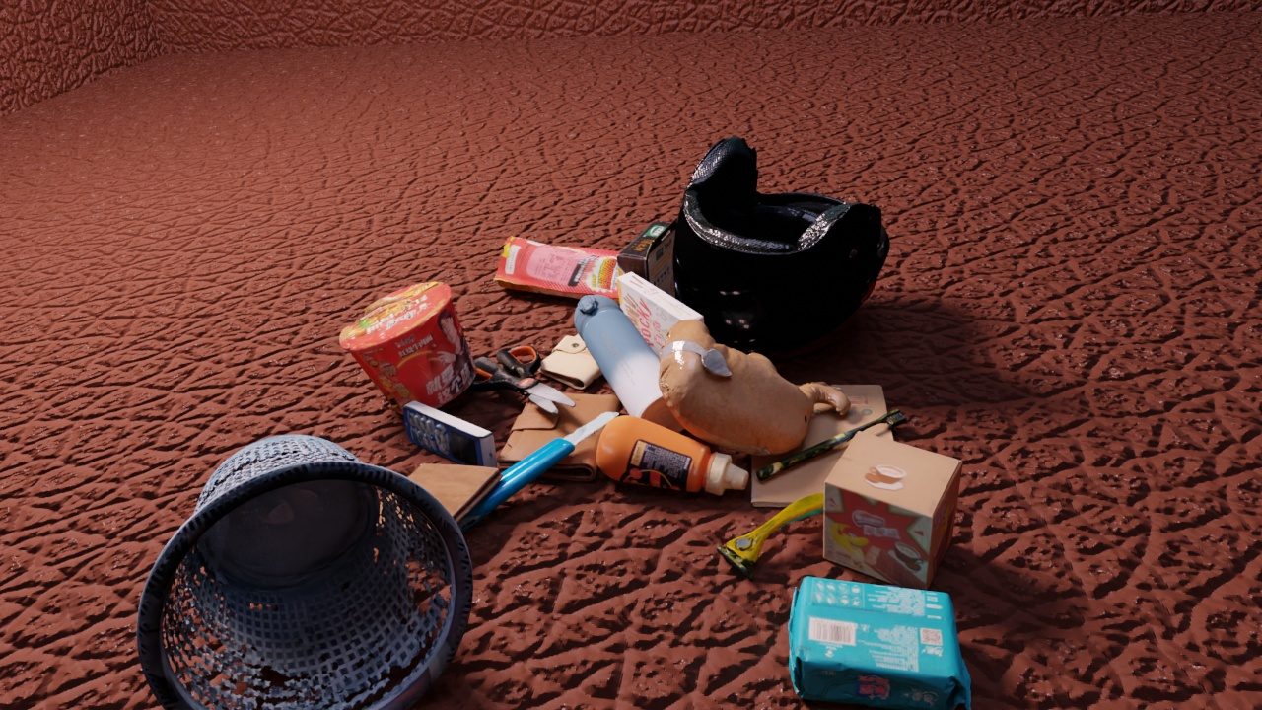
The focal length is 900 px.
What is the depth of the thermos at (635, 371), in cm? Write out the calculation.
Edges: (589, 294), (675, 431)
Real size parallel to the image plane ≈ 18.4 cm
Size in the image = √((675 − 589)² + (431 − 294)²) = 162 px
Distance = focal length × real size ÷ size in the image = 900 × 18.4 ÷ 162 = 102.2 cm
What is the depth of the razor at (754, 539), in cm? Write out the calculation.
Edges: (724, 557), (824, 497)
Real size parallel to the image plane ≈ 10.6 cm
Size in the image = √((824 − 724)² + (557 − 497)²) = 117 px
Distance = focal length × real size ÷ size in the image = 900 × 10.6 ÷ 117 = 81.5 cm
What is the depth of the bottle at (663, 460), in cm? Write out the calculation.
Edges: (598, 442), (749, 481)
Real size parallel to the image plane ≈ 15.4 cm
Size in the image = √((749 − 598)² + (481 − 442)²) = 156 px
Distance = focal length × real size ÷ size in the image = 900 × 15.4 ÷ 156 = 88.8 cm
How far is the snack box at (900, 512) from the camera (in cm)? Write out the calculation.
Edges: (908, 444), (870, 575)
Real size parallel to the image plane ≈ 11.7 cm
Size in the image = √((908 − 870)² + (575 − 444)²) = 136 px
Distance = focal length × real size ÷ size in the image = 900 × 11.7 ÷ 136 = 77.4 cm
